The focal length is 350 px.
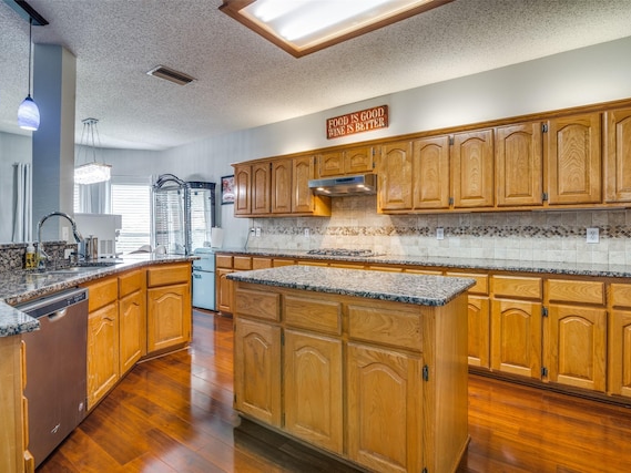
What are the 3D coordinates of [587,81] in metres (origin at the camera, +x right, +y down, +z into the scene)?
(2.32, -1.33, 2.97)

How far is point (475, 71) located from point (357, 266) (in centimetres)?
225

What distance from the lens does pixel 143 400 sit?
247 centimetres

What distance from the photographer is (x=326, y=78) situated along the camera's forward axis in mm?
3605

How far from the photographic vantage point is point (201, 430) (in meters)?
2.09

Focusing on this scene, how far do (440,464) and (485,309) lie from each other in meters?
1.62

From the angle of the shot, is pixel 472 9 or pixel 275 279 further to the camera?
pixel 472 9

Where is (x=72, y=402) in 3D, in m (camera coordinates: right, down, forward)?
(-1.37, 0.94, 2.00)

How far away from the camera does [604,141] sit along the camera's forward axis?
2.64 m

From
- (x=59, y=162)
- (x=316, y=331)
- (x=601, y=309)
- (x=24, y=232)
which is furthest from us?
(x=24, y=232)

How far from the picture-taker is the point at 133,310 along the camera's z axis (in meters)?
2.94

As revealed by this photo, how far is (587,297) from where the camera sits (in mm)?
2466

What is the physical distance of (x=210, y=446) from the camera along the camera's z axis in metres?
1.93

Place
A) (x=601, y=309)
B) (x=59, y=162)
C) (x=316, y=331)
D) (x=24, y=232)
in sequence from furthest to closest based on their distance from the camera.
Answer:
(x=24, y=232)
(x=59, y=162)
(x=601, y=309)
(x=316, y=331)

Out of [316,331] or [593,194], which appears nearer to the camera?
[316,331]

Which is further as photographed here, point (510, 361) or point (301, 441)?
point (510, 361)

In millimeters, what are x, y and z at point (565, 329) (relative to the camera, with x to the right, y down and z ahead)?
(1836, 686, 2557)

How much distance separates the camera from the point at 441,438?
154cm

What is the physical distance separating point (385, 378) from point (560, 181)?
2.35 metres

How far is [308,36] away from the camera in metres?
2.75

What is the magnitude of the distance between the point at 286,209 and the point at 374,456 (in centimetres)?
334

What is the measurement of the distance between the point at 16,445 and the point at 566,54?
432 cm

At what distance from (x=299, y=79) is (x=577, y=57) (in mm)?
2507
